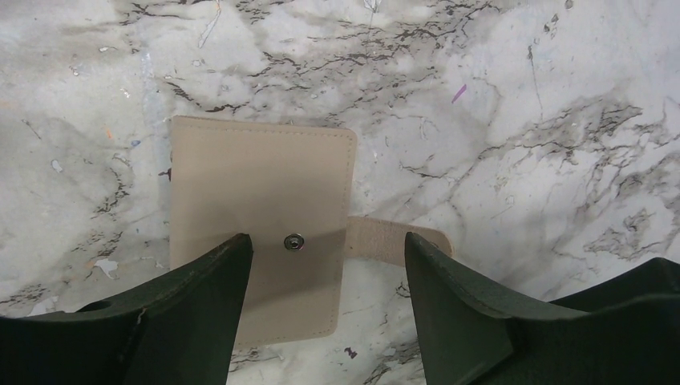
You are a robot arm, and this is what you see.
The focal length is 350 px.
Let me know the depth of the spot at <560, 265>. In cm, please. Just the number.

24.6

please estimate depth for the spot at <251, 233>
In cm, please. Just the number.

15.0

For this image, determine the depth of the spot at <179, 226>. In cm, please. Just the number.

14.0

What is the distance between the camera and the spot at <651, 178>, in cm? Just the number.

25.7

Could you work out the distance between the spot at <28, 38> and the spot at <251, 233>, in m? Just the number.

0.102

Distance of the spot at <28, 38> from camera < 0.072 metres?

no

